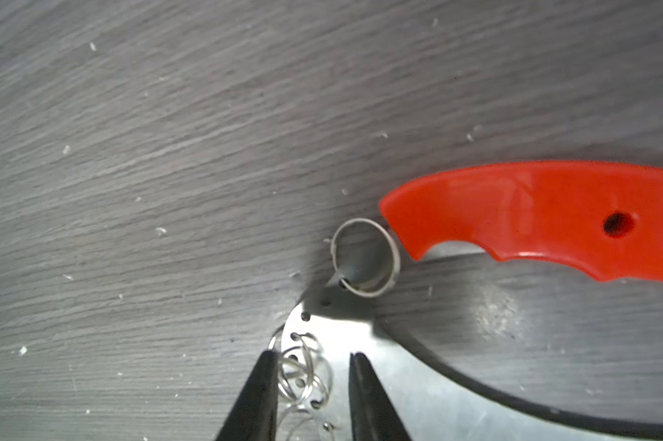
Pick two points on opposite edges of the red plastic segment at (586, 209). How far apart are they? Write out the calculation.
Physical size ≈ 2.7 cm
Edges: (578, 268), (593, 162)
Size in pixels = √((593 − 578)² + (268 − 162)²) = 107 px
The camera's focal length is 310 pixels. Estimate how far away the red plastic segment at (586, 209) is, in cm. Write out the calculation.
Depth = focal length × physical size ÷ size in pixels = 310 × 2.7 ÷ 107 = 7.8 cm
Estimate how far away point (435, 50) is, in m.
0.085
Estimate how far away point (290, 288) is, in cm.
11.2
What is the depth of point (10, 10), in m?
0.122
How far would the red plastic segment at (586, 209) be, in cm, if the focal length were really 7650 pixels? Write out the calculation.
Depth = focal length × physical size ÷ size in pixels = 7650 × 2.7 ÷ 107 = 193.0 cm
